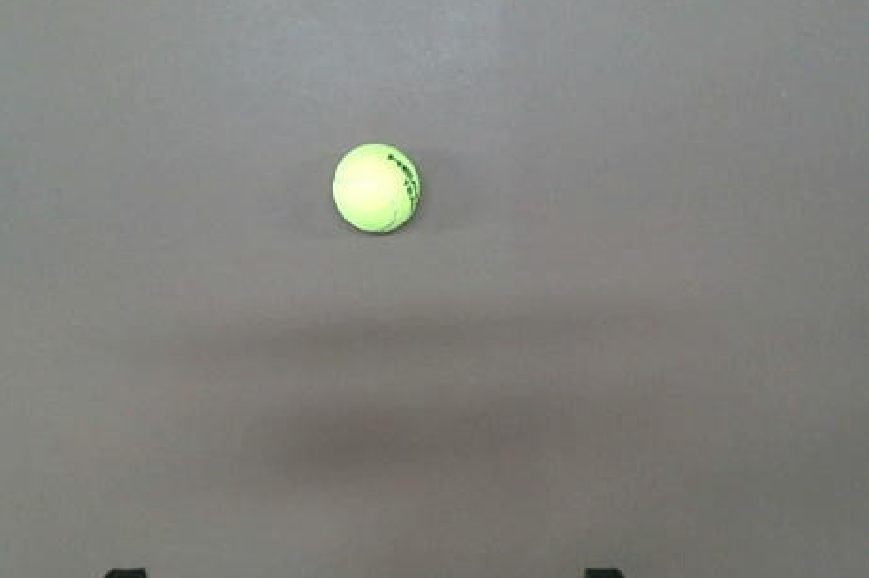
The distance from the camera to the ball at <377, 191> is 0.536 m.
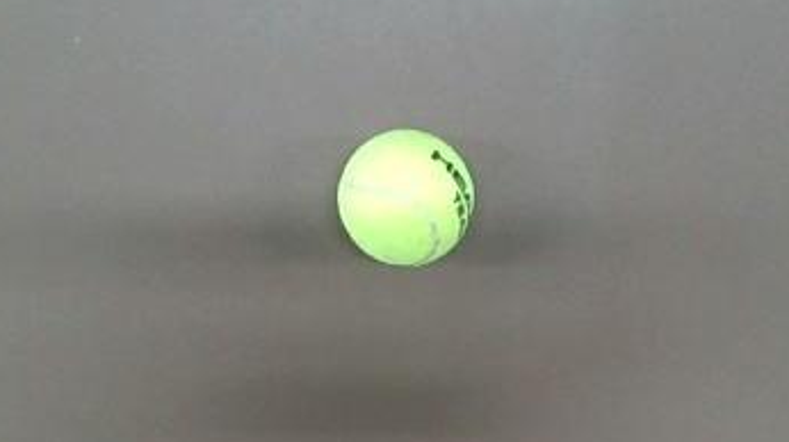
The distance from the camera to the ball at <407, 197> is 0.406 m.
